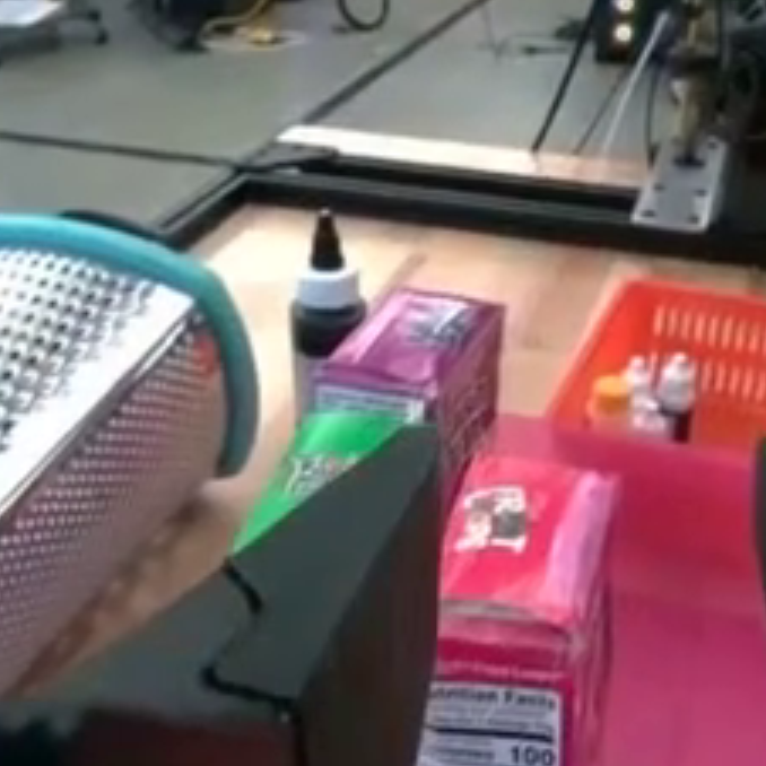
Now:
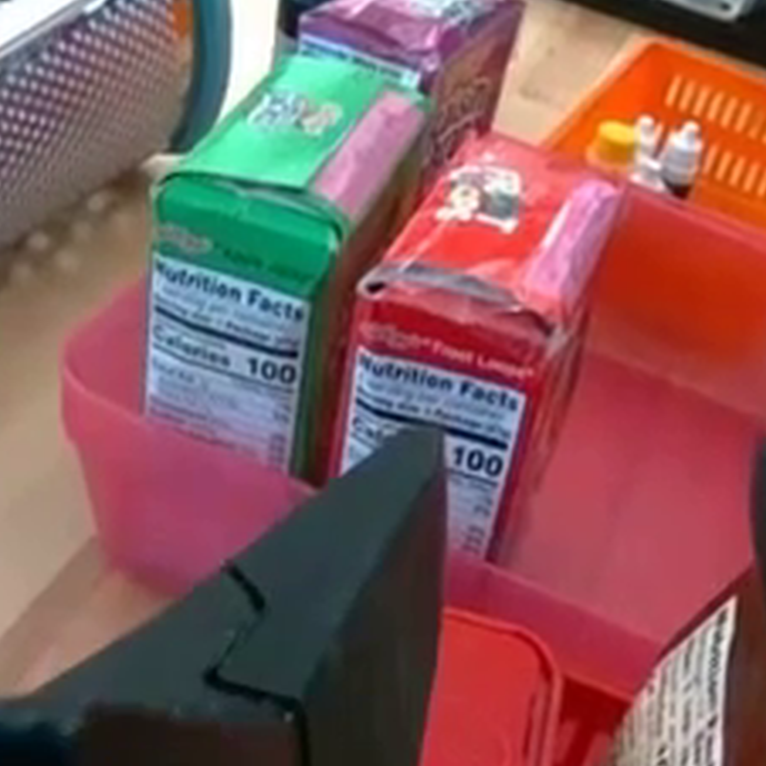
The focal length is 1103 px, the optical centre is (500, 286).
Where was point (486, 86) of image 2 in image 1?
[485, 383]
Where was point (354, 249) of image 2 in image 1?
hidden
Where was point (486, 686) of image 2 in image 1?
out of view
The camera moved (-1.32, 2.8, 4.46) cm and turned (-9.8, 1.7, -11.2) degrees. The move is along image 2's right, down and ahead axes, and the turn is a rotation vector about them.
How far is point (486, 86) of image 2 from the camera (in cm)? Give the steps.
Same point in image 1: (485, 383)
Lens distortion: small
With the camera's turn undone = (485, 383) rotated by (9.8, -1.7, 11.2) degrees = (452, 187)
Shift in y = 187 - 86 = 101 px
Pixels from centre = 187 - 286 = -99 px
Depth = (focal length × move down - pixels from centre × move ahead) / shift = (1103 × 2.8 - (-99) × 4.46) / 101 = (3088.4 - (-441.54)) / 101 = 3529.94 / 101 = 34.9 cm
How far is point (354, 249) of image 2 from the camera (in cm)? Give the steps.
Same point in image 1: hidden, so can't triangulate
Depth ≈ 22.9 cm
